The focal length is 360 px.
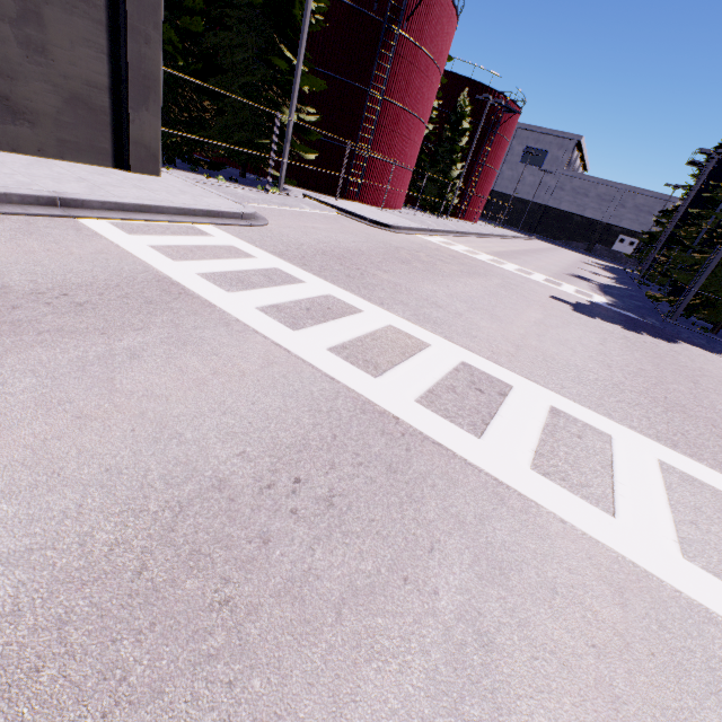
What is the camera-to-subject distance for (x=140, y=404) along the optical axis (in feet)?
10.1

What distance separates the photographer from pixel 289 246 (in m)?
9.28

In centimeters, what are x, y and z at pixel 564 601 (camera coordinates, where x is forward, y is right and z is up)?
(253, 143, -169)

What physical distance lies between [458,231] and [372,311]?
21.3m

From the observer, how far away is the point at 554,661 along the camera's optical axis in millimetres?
2162

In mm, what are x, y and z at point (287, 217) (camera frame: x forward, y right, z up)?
(12961, -2653, 5164)

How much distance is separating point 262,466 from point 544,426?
362cm

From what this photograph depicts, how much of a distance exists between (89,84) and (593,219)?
239ft

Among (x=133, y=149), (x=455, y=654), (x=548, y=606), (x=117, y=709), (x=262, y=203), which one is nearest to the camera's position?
(x=117, y=709)

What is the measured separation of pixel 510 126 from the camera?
1567 inches

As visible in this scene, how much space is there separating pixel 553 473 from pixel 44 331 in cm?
539

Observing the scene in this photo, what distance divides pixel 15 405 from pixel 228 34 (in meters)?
20.3

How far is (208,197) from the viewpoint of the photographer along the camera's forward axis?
1059 centimetres

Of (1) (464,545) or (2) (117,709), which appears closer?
(2) (117,709)

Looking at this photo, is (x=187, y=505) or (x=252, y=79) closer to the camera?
(x=187, y=505)

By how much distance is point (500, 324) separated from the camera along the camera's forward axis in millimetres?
8297

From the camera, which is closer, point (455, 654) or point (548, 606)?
point (455, 654)

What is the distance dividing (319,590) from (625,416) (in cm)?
562

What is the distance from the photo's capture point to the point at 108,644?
5.54ft

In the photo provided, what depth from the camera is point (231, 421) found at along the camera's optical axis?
319cm

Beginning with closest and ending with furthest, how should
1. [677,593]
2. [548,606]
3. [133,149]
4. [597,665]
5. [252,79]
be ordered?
[597,665]
[548,606]
[677,593]
[133,149]
[252,79]

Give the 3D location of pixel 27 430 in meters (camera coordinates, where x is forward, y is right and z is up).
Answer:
(2.56, -2.36, -0.49)

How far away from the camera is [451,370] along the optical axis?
212 inches
